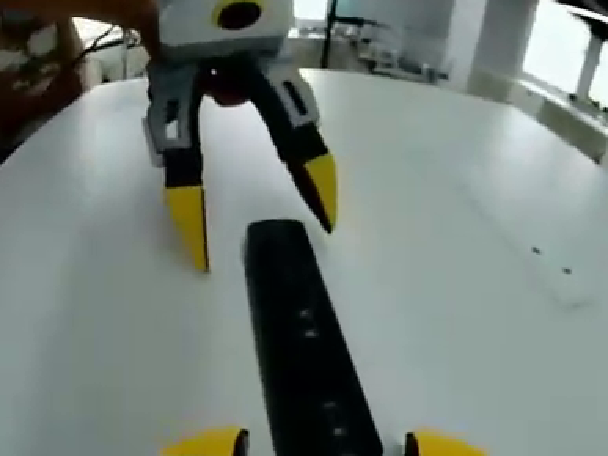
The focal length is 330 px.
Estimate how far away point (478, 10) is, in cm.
238.5
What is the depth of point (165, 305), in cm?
16.5
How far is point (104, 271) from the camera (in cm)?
17.6
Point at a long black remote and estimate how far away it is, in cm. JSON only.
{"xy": [325, 436], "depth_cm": 11.6}
